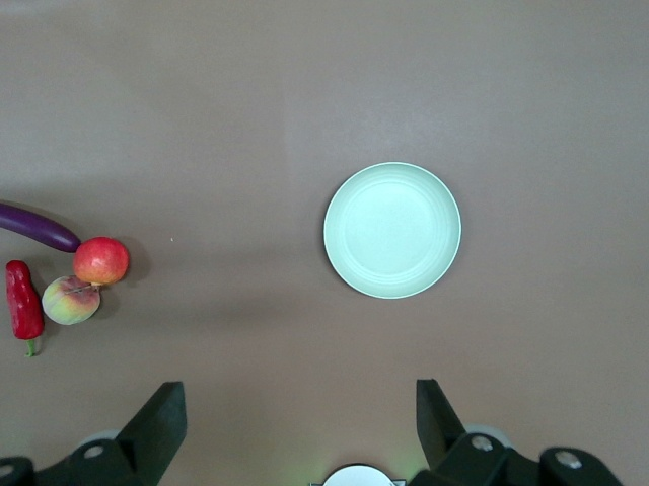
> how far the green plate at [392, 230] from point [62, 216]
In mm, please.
A straight line from the green plate at [392, 230] to point [62, 216] would be 567 millimeters long.
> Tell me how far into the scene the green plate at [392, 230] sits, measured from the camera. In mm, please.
The range from the camera to the green plate at [392, 230] is 664 millimeters.
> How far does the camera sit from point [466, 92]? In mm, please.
The distance between the lens and point [466, 92] is 636 millimeters.
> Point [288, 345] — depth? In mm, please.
Point [288, 345] lies at roughly 702 millimeters from the camera.
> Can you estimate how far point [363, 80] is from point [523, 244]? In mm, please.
In the real scene, point [523, 244] and point [363, 80] are separated by 388 millimeters, point to point.
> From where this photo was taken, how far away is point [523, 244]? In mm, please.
Measured from the camera, point [523, 244] is 673 millimeters away.
